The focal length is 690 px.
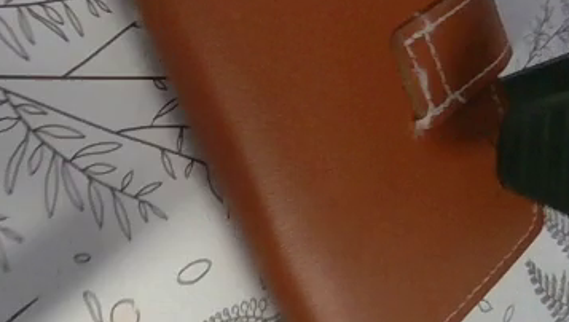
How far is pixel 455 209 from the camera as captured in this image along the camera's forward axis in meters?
0.16

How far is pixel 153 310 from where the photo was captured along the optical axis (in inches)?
4.94

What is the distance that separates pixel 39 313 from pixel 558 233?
0.17 metres

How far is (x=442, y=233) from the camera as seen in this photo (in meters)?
0.16

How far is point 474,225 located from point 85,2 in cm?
9.9

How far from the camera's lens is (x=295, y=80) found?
0.421 feet

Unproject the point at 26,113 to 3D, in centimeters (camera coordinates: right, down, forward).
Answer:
(-4.2, -0.8, 10.7)

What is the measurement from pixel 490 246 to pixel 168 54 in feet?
0.30

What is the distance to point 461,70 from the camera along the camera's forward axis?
0.507 feet

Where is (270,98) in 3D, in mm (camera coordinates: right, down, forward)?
(-3, -11, 125)

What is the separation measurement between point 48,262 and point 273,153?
4.4cm

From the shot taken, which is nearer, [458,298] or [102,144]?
[102,144]

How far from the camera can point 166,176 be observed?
0.13 metres

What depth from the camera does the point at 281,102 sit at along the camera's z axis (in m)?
0.13

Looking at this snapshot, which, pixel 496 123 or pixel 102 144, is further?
pixel 496 123

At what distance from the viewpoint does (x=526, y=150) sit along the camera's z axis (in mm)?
145

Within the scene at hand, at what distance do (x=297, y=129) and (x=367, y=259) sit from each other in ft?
0.10

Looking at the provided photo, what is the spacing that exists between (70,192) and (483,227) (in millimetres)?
95

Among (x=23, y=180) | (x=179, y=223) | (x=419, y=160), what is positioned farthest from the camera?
(x=419, y=160)

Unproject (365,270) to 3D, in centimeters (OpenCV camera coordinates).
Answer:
(1.6, 2.2, 14.3)

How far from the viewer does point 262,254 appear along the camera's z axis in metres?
0.13

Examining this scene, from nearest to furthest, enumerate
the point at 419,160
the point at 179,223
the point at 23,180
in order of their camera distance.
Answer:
the point at 23,180 → the point at 179,223 → the point at 419,160
